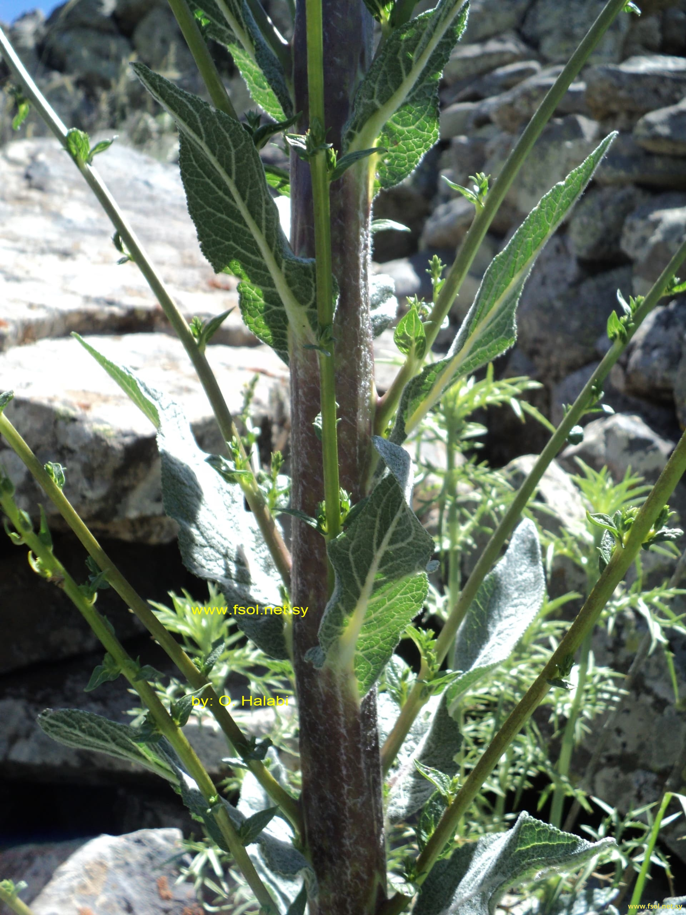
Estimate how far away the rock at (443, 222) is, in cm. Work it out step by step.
Edge pixels: (462, 196), (433, 247)
Actual size ≈ 28.5 cm
Size in the image = √((462 − 433)² + (247 − 196)²) = 59 px
Focal length ≈ 750 px
Depth = focal length × actual size / size in the image = 750 × 28.5 / 59 = 362.3 cm
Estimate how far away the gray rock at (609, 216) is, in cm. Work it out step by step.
Edge pixels: (571, 253), (647, 194)
Actual size ≈ 35.9 cm
Size in the image = √((647 − 571)² + (253 − 194)²) = 96 px
Depth = focal length × actual size / size in the image = 750 × 35.9 / 96 = 280.5 cm
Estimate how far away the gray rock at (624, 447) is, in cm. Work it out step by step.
Edge pixels: (564, 449), (661, 472)
Actual size ≈ 25.1 cm
Size in the image = √((661 − 564)² + (472 − 449)²) = 100 px
Depth = focal length × actual size / size in the image = 750 × 25.1 / 100 = 188.2 cm
